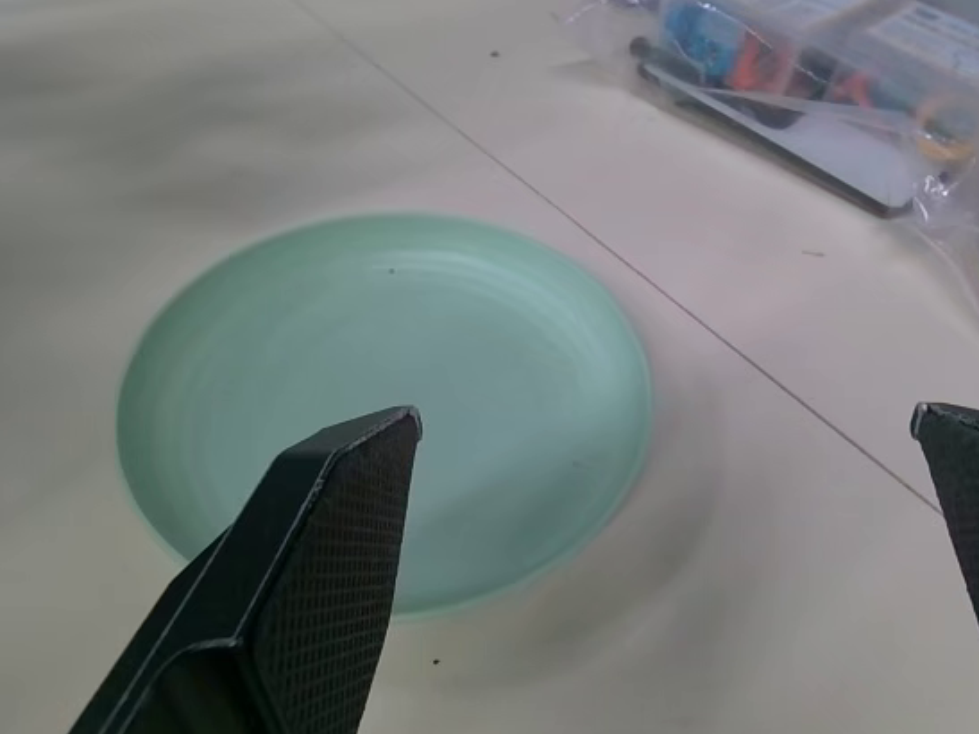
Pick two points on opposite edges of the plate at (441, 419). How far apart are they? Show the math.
Real span ≈ 19.7 cm
Endpoints: (143, 341), (639, 471)
Apparent span = √((639 − 143)² + (471 − 341)²) = 513 px
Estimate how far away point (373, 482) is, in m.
0.08
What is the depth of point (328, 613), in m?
0.07
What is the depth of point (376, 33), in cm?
51.1
